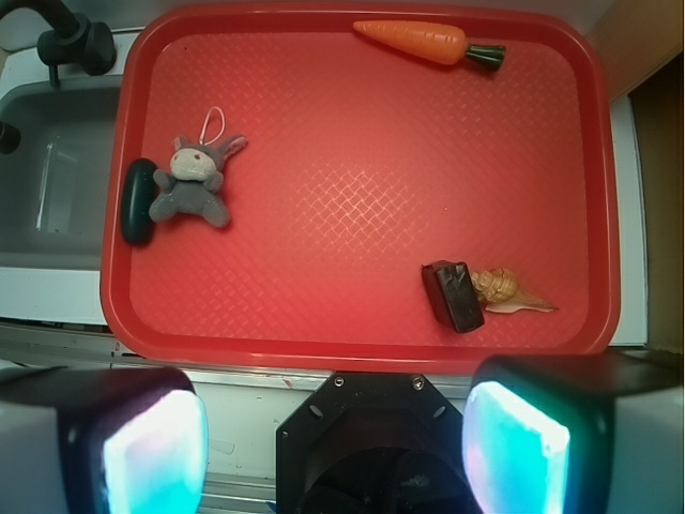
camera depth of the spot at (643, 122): 297 millimeters
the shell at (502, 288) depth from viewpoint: 273 millimeters
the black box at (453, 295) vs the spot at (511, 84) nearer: The black box at (453, 295)
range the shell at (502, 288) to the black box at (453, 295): 48 millimeters
